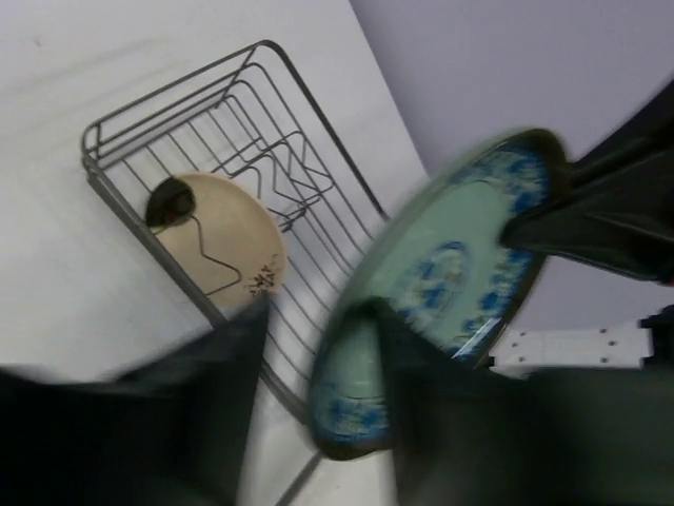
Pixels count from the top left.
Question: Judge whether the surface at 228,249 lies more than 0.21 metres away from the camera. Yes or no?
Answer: yes

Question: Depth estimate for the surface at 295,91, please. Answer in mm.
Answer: 587 millimetres

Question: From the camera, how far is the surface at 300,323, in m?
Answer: 0.540 metres

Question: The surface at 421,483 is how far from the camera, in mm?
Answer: 70 millimetres

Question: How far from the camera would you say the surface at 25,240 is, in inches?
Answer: 13.9 inches

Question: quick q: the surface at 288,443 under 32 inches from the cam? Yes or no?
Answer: yes

